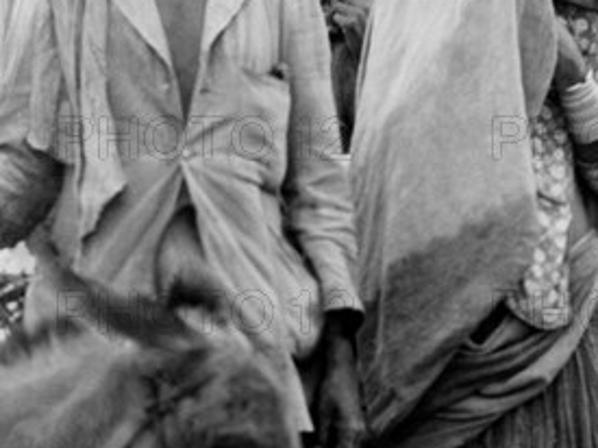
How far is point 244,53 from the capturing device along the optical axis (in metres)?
2.76

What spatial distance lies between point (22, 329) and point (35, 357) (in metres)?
0.07

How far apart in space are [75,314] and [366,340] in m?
1.24

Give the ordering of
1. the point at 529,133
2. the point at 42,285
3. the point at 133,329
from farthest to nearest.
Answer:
the point at 529,133, the point at 42,285, the point at 133,329

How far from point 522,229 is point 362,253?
41cm

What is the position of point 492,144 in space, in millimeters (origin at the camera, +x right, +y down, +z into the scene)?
(452, -185, 3400)

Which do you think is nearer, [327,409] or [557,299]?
[327,409]

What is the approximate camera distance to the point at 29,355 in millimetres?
2448

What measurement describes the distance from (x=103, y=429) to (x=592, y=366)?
174cm

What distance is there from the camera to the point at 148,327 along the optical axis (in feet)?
7.45

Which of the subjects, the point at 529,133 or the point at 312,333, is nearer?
the point at 312,333

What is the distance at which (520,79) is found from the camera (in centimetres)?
343

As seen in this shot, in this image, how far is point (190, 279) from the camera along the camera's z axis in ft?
7.84

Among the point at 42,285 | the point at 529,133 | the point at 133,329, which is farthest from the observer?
the point at 529,133

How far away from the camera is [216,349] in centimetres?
226

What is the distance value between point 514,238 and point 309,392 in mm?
790

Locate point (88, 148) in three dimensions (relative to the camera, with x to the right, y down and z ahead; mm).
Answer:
(-391, -139, 2684)

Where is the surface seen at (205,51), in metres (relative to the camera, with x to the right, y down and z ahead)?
(-0.18, -0.32, 2.72)

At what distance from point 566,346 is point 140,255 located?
1337 millimetres

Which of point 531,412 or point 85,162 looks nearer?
point 85,162

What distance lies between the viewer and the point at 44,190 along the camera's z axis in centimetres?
278

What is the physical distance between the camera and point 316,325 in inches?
110

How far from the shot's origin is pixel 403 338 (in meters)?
3.48
